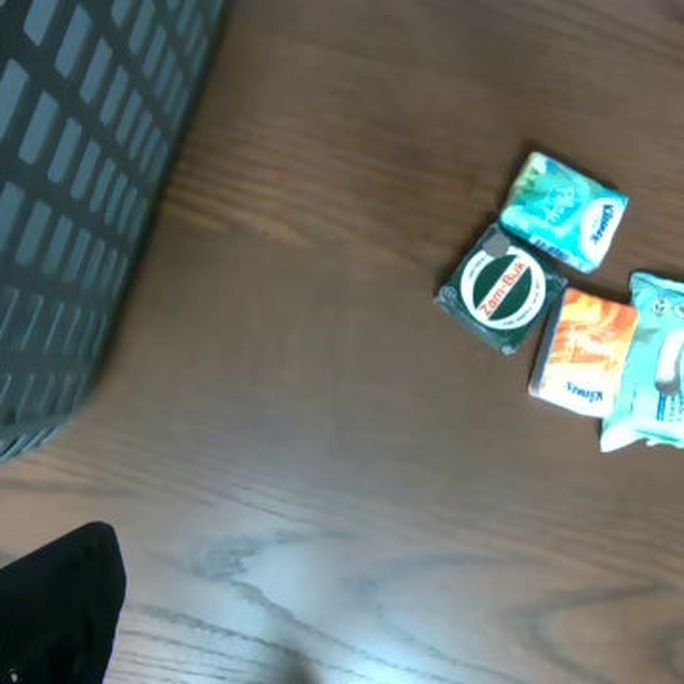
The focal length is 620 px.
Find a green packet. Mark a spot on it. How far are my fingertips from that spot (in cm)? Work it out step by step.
Where the fingertips would meet: at (408, 560), depth ≈ 9.5 cm
Green packet: at (500, 291), depth ≈ 40.2 cm
Forward = object depth - fingertip depth = 40.2 - 9.5 = 30.7 cm
Right of the fingertips ≈ 5.7 cm
Down from the fingertips ≈ -6.7 cm
Distance = √(forward² + right² + down²) = √(30.7² + 5.7² + (-6.7)²) = 31.9 cm
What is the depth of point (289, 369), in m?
0.41
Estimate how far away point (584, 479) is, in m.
0.42
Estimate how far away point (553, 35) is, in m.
0.45
